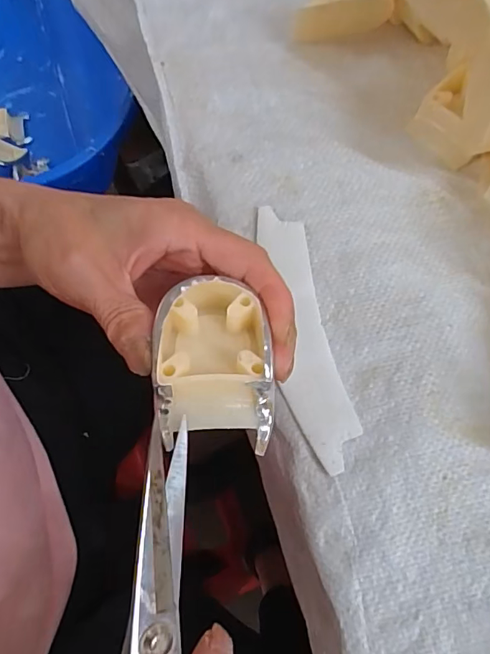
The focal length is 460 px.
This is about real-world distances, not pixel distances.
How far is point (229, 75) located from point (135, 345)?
0.227 metres

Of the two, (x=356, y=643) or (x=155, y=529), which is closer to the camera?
(x=155, y=529)

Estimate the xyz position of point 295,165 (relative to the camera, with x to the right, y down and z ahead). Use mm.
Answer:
(33, -101, 302)

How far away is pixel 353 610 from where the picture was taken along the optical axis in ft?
0.689

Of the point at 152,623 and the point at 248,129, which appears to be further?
the point at 248,129

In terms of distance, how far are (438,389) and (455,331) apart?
38 mm

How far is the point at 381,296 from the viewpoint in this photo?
0.268m

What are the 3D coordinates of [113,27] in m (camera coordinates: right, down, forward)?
(-0.098, -0.222, 0.372)

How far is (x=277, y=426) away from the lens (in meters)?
0.250

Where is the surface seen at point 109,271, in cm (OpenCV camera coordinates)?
(-5.5, -2.1, 19.2)

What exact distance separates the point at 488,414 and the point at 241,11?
318mm

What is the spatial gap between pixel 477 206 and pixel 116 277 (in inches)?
8.85

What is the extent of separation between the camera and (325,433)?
23.6cm

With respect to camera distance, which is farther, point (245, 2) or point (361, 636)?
point (245, 2)

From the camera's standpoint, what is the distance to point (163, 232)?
0.195 m

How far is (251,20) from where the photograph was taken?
344 millimetres

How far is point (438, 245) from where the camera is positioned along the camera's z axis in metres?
0.279

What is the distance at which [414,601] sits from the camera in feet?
0.691

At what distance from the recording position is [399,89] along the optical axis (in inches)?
12.70

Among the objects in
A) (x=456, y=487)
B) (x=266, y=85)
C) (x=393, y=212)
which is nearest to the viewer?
(x=456, y=487)

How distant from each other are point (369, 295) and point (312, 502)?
0.398 ft

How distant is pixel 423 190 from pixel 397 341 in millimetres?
103

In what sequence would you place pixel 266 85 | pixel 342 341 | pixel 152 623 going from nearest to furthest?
pixel 152 623
pixel 342 341
pixel 266 85
